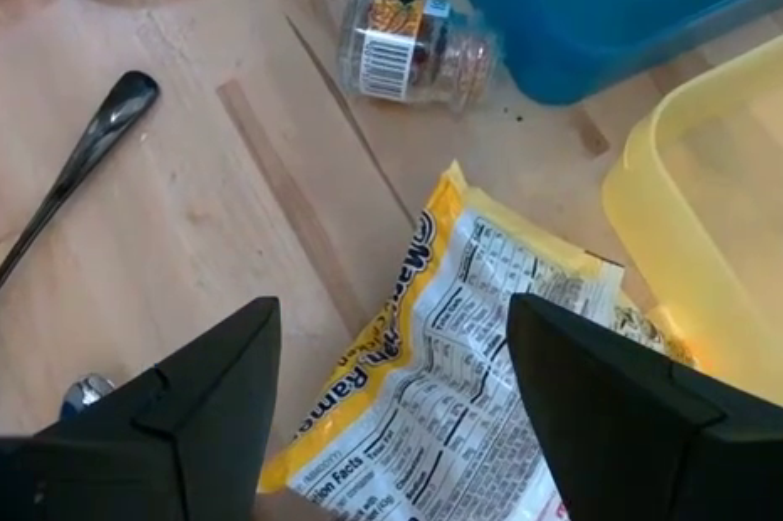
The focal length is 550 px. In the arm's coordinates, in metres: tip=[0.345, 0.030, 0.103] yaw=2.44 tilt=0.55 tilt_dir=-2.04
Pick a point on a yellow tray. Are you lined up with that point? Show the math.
Yellow tray: pixel (760, 221)
Where the gripper would land: (416, 328)
Gap right in the picture ≈ 0.136 m
Gap up in the picture ≈ 0.043 m
Picture right, in the arm's axes = (cos(yaw), sin(yaw)) = (cos(2.44), sin(2.44)) = (-0.764, 0.645)
Picture up, in the arm's axes = (-sin(yaw), cos(yaw)) = (-0.645, -0.764)
Move = gap right × picture right + gap up × picture up = 0.136 × (-0.764, 0.645) + 0.043 × (-0.645, -0.764) = (-0.132, 0.055) m
New position = tip + move = (0.345, 0.030) + (-0.132, 0.055) = (0.213, 0.085) m
Distance to move = √((-0.132)² + 0.055²) = 0.143 m
Lined up (within 0.02 m)? 0.143 ≥ 0.02, so no
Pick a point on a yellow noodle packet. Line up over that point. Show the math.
Yellow noodle packet: pixel (466, 387)
Where the gripper would land: (416, 328)
Gap right in the picture ≈ 0.015 m
Gap up in the picture ≈ -0.018 m
Picture right, in the arm's axes = (cos(yaw), sin(yaw)) = (cos(2.44), sin(2.44)) = (-0.764, 0.645)
Picture up, in the arm's axes = (-sin(yaw), cos(yaw)) = (-0.645, -0.764)
Move = gap right × picture right + gap up × picture up = 0.015 × (-0.764, 0.645) + (-0.018) × (-0.645, -0.764) = (0.000, 0.023) m
New position = tip + move = (0.345, 0.030) + (0.000, 0.023) = (0.345, 0.053) m
Distance to move = √(0.000² + 0.023²) = 0.023 m
Lined up already (within 0.02 m)? 0.023 ≥ 0.02, so no
